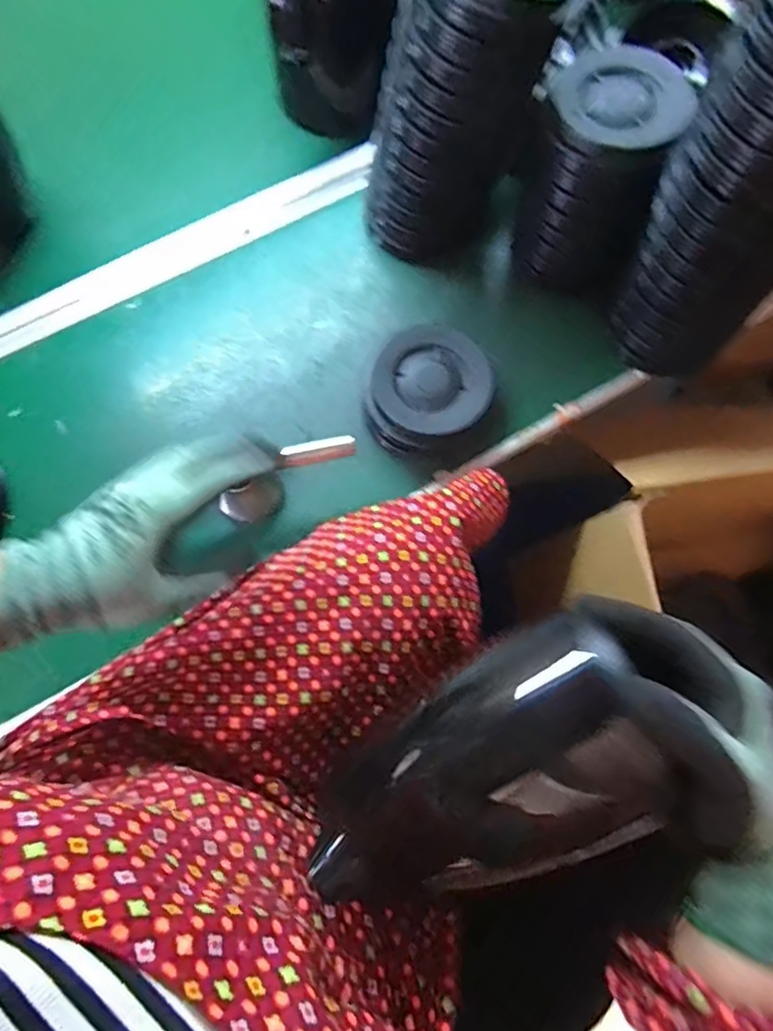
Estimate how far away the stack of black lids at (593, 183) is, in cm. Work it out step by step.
Opposite edges: (645, 48), (538, 285)
True size ≈ 24.1 cm
Size in pixels = sqrt((645 - 538)^2 + (285 - 48)^2) = 260 px
Focal length ≈ 600 px
Depth = focal length * true size / size in pixels = 600 * 24.1 / 260 = 55.6 cm
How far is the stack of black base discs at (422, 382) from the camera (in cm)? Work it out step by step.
Opposite edges: (365, 389), (497, 389)
True size ≈ 12.4 cm
Size in pixels = 497 - 365 = 132 px
Depth = focal length * true size / size in pixels = 600 * 12.4 / 132 = 56.4 cm
